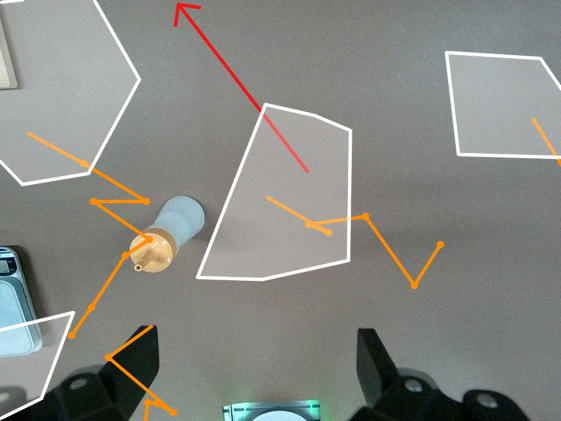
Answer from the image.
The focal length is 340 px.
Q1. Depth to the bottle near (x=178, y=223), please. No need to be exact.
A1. In this image, the depth of the bottle near (x=178, y=223) is roughly 47 centimetres.

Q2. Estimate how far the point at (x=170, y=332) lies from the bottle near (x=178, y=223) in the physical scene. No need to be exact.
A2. The distance separating the bottle near (x=178, y=223) and the point at (x=170, y=332) is roughly 27 centimetres.

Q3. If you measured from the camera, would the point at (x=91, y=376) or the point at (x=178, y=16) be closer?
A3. Between the point at (x=91, y=376) and the point at (x=178, y=16), the one more in the foreground is the point at (x=91, y=376).

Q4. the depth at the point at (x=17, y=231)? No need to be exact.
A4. Relative to the camera, the point at (x=17, y=231) sits at a depth of 57 centimetres.

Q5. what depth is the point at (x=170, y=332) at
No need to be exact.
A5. The point at (x=170, y=332) lies at roughly 63 centimetres from the camera.

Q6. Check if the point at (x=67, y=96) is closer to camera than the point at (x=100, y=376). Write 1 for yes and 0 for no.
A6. 0

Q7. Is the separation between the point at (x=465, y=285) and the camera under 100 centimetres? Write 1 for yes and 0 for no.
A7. 1

